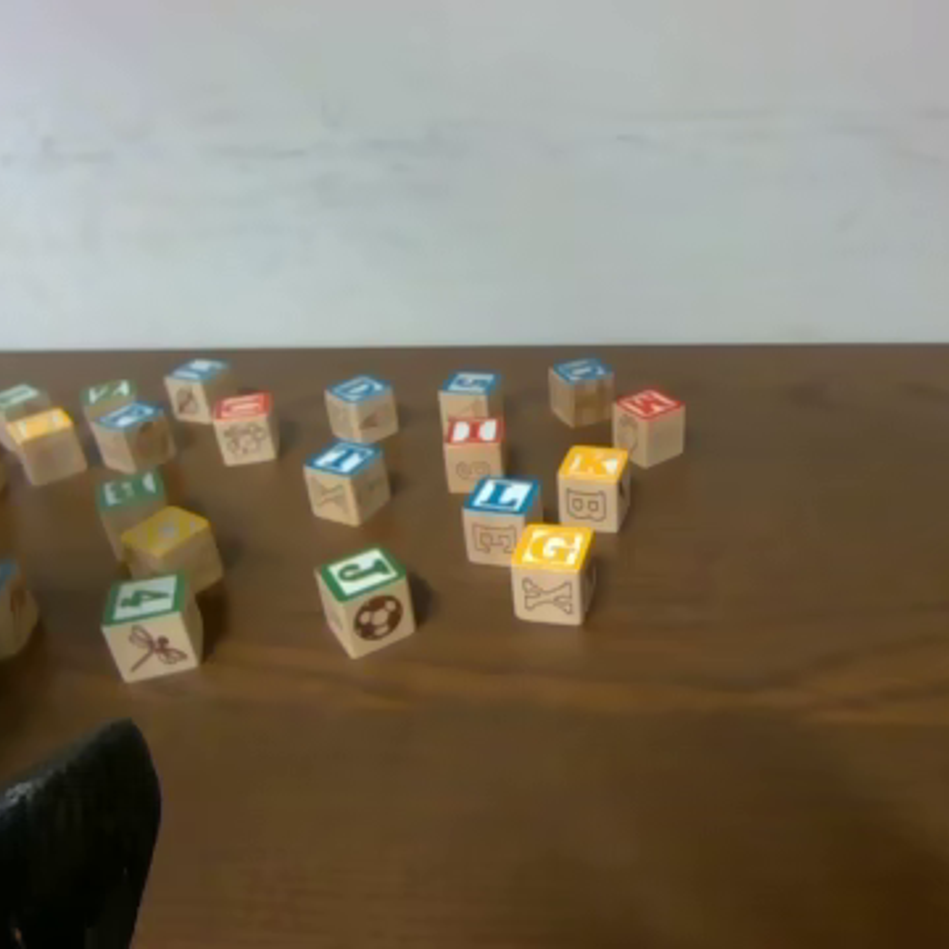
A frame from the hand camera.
Operator: If this image had been mistakenly mirrored left-to-right, on which side of the pale block at (x=359, y=581) would the yellow block at (x=554, y=549) appear, right or left?
A. right
B. left
Robot: B
Operator: If a visual-servo error is the pale block at (x=359, y=581)'s pixel position minus the yellow block at (x=554, y=549)'s, does the x part of that error point left or right?
A. left
B. right
Robot: A
